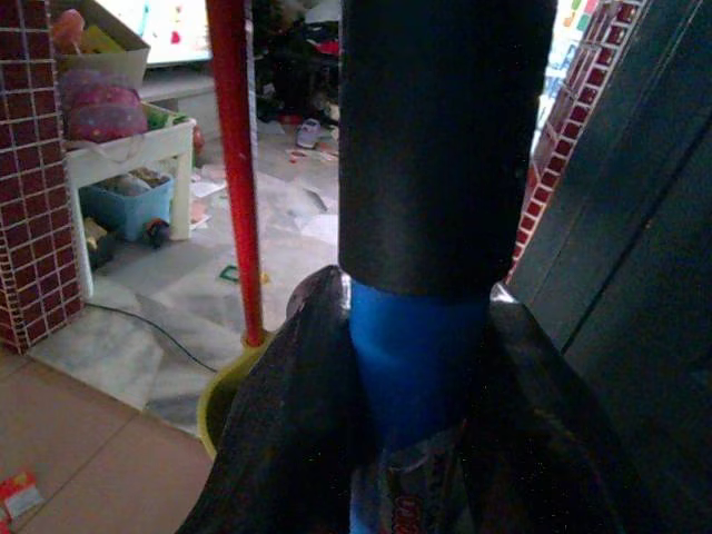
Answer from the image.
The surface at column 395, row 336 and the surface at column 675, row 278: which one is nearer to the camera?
The surface at column 395, row 336.
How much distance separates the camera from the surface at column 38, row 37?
749 mm.
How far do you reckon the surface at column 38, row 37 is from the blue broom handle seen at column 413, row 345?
951 mm.
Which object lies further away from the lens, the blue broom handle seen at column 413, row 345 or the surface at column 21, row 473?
The surface at column 21, row 473.
